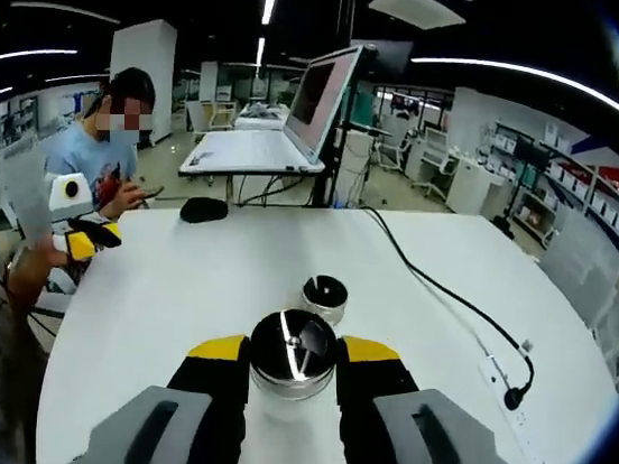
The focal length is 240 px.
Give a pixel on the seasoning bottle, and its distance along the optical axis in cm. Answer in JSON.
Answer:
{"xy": [293, 358], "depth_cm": 9.8}

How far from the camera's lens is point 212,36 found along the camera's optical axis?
11.756 feet

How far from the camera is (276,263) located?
373mm

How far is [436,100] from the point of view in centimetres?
452.9

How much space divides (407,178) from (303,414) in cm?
420.2

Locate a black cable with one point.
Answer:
(443,288)

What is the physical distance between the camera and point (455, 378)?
22.5 cm

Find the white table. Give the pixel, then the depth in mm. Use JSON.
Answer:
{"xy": [185, 300], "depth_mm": 274}

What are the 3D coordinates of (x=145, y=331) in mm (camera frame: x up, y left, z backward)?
(-122, 196, -217)

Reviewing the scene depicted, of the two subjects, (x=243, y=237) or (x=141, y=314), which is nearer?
(x=141, y=314)

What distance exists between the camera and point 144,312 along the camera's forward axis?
239 millimetres

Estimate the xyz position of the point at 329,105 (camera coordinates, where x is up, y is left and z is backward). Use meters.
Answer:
(0.237, -0.040, -0.399)

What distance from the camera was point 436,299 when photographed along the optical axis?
355 millimetres

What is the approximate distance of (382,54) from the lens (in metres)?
1.286

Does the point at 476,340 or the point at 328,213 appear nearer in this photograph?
the point at 476,340

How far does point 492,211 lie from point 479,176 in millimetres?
858

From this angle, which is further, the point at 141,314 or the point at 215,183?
the point at 215,183

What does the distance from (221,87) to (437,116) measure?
518.5 centimetres

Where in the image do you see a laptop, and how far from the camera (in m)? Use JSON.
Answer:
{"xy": [324, 107], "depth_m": 0.417}

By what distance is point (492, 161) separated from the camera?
11.966 ft

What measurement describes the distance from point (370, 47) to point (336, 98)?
1.485 m
